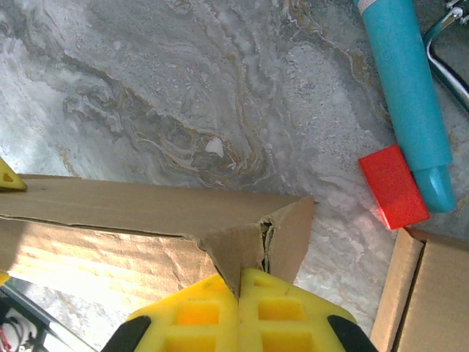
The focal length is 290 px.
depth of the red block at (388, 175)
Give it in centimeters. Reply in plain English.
The camera is separated from the red block at (388, 175) by 21.6 cm.
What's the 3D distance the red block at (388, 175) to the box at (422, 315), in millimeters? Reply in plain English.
The segment joining the red block at (388, 175) and the box at (422, 315) has a length of 98 mm.
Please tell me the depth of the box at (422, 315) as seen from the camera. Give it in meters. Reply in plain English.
Seen from the camera, the box at (422, 315) lies at a depth of 0.188 m.
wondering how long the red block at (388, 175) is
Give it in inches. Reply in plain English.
Taking its longest dimension, the red block at (388, 175) measures about 2.3 in.
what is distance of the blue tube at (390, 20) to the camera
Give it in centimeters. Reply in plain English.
The camera is separated from the blue tube at (390, 20) by 21.0 cm.
